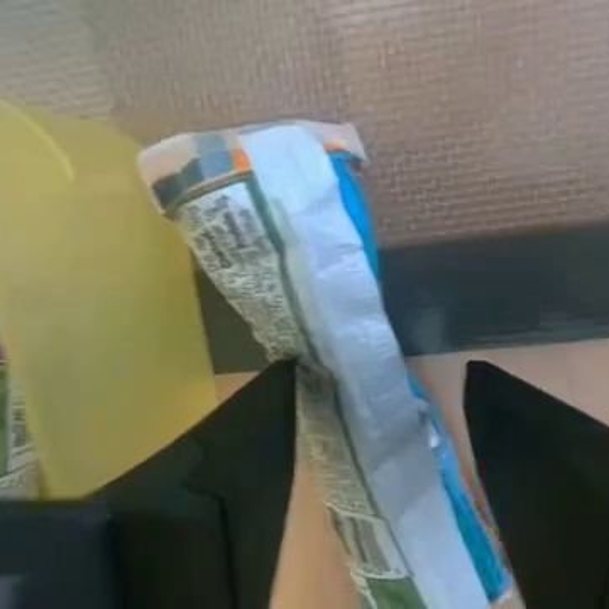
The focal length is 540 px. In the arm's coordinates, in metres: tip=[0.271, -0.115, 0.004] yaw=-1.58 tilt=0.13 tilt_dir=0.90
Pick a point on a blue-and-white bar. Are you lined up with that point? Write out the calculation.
Blue-and-white bar: pixel (323, 322)
Going straight down, the gripper lands at: (375, 391)
Gap right in the image ≈ -0.009 m
Gap up in the image ≈ 0.018 m
Image right, in the arm's axes = (cos(yaw), sin(yaw)) = (cos(-1.58), sin(-1.58)) = (-0.009, -1.000)
Image up, in the arm's axes = (-sin(yaw), cos(yaw)) = (1.000, -0.009)
Move = gap right * image right + gap up * image up = -0.009 * (-0.009, -1.000) + 0.018 * (1.000, -0.009) = (0.018, 0.009) m
Goal = tip + move = (0.271, -0.115) + (0.018, 0.009) = (0.289, -0.106) m
Distance to move = sqrt(0.018^2 + 0.009^2) = 0.02012 m
Lined up (within 0.02 m)? 0.02012 >= 0.02, so no
